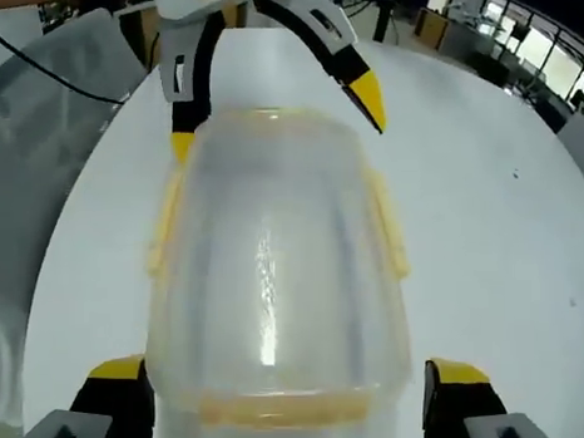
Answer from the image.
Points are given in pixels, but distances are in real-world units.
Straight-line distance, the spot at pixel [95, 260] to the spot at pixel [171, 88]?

6 inches.

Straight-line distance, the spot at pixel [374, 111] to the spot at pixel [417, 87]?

14 inches.

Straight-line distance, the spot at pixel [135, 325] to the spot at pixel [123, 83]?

15 inches.

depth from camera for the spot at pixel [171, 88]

6 inches.

